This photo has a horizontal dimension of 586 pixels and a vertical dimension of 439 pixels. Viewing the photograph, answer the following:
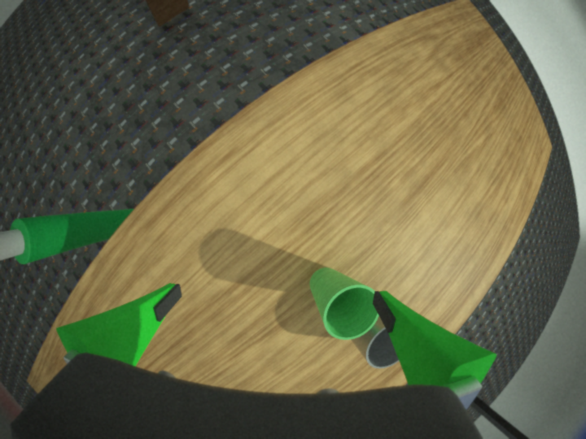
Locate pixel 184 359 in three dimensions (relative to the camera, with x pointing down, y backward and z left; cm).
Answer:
(23.6, -32.1, 18.3)

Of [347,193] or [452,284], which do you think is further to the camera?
[452,284]

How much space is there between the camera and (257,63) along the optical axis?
115.5 cm

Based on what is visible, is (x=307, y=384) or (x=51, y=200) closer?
(x=307, y=384)

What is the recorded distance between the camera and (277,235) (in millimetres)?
332

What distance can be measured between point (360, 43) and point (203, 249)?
0.437 metres

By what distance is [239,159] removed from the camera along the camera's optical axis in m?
0.316

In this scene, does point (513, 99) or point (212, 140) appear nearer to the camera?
point (212, 140)

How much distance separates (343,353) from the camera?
1.201ft

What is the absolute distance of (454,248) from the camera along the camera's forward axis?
39.1 cm

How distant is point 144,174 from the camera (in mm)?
1103

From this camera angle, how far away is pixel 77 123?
0.982 m

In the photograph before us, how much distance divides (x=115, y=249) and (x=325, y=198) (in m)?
0.335

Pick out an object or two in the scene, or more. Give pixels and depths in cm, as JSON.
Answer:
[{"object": "cup", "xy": [346, 307], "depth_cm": 30.1}]

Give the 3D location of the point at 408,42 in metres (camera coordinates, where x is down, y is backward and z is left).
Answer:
(-0.361, -0.347, -0.236)

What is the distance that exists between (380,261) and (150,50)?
167.2 centimetres

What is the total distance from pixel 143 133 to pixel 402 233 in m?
1.343

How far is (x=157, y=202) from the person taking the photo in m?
0.300
